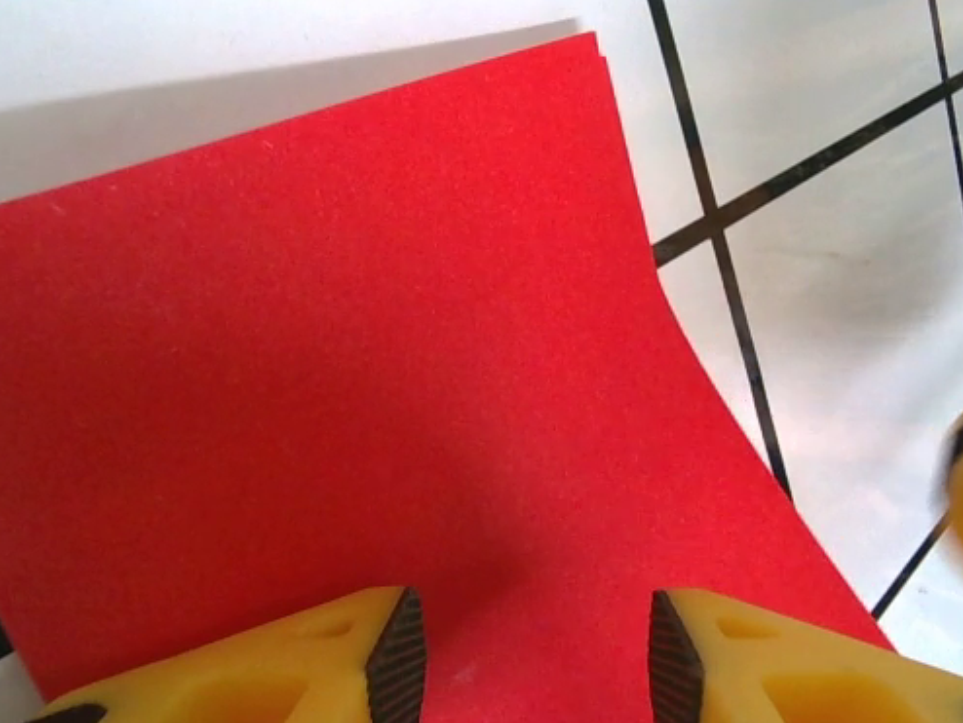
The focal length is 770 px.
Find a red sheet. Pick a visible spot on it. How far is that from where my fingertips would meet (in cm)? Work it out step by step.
Where the fingertips would meet: pixel (536, 622), depth ≈ 9.4 cm
Red sheet: pixel (240, 380), depth ≈ 8.2 cm
Ahead = object depth - fingertip depth = 8.2 - 9.4 = -1.2 cm
Right of the fingertips ≈ -3.2 cm
Down from the fingertips ≈ -3.0 cm
Total distance = √(ahead² + right² + down²) = √((-1.2)² + (-3.2)² + (-3.0)²) = 4.5 cm
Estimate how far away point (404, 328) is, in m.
0.09
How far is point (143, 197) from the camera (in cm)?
7.6
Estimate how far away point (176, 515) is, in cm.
7.9
